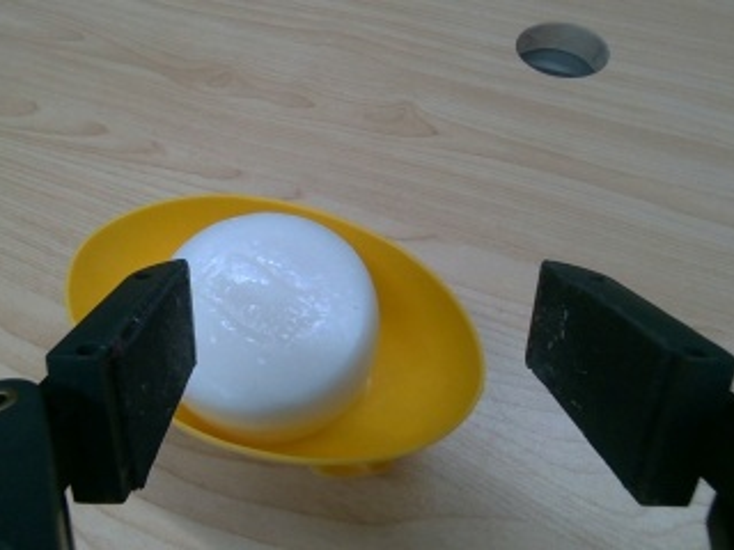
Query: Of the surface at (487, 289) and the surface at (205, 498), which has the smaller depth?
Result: surface at (205, 498)
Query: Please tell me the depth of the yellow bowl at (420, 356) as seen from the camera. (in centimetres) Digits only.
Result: 15.3
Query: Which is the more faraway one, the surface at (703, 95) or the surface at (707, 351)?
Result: surface at (703, 95)
